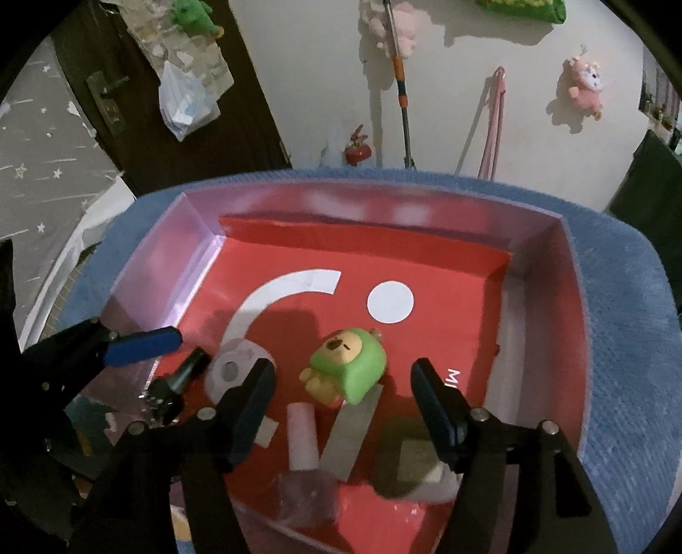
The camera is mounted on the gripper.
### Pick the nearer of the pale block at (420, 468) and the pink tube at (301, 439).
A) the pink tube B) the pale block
B) the pale block

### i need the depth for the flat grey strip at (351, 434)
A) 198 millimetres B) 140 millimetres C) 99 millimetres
B) 140 millimetres

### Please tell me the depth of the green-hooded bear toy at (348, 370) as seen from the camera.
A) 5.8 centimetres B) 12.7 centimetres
B) 12.7 centimetres

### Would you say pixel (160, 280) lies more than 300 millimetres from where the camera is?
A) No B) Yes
A) No

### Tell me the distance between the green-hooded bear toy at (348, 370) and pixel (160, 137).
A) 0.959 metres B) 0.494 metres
A) 0.959 metres

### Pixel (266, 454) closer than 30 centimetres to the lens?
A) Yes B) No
A) Yes

